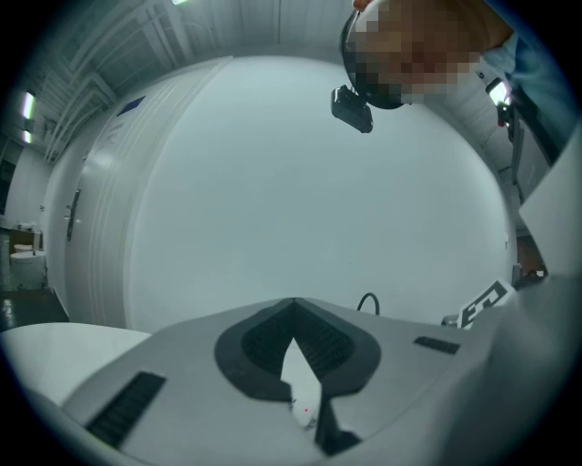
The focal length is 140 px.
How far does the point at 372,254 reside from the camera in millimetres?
335

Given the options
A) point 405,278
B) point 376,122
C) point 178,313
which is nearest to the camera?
point 178,313

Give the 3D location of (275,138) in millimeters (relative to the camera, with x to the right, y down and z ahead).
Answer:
(-49, -267, 347)

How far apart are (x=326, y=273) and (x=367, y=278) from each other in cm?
11.8

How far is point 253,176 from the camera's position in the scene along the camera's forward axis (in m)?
0.330

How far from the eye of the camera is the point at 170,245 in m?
0.294

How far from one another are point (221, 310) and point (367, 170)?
559mm

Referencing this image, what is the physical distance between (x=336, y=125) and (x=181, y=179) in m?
0.503

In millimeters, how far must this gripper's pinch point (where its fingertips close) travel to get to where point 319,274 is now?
224

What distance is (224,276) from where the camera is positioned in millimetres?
303

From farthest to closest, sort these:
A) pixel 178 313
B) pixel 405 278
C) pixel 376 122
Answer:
1. pixel 376 122
2. pixel 405 278
3. pixel 178 313

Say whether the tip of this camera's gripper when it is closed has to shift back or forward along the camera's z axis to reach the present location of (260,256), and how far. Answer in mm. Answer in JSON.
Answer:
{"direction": "forward", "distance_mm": 204}

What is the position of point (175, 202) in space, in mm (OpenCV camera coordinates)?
(-322, -81, 306)

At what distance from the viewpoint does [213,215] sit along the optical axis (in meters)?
0.313

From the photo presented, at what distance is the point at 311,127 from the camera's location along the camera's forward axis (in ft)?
1.189

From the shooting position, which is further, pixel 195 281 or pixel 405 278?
pixel 405 278

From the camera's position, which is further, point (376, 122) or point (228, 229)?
point (376, 122)

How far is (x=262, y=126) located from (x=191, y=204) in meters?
0.306

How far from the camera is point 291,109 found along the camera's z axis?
367mm

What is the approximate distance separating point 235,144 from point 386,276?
0.565 meters

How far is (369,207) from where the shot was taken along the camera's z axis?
1.139 feet

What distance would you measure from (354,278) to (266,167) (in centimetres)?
36.6

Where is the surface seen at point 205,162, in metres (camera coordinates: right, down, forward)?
(-0.242, -0.195, 0.324)

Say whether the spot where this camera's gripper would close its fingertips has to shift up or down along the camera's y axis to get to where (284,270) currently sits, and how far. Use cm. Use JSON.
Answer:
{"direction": "down", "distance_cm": 3.8}

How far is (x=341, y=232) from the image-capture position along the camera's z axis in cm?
33.3

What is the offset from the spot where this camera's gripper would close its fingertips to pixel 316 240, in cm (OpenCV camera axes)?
(5.1, -3.2, 21.7)

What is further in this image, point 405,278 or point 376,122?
point 376,122
